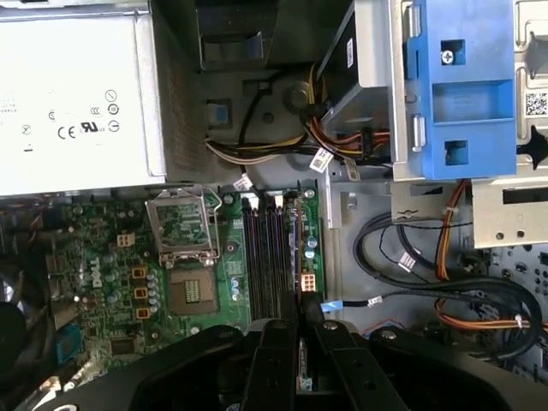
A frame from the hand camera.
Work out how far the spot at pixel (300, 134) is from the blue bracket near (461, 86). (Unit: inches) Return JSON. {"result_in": 6.6}
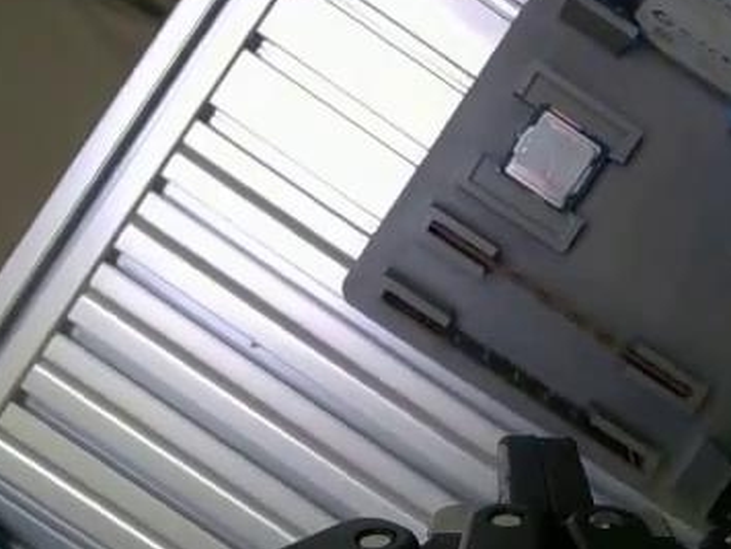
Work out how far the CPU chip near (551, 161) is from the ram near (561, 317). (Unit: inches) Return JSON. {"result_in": 2.8}
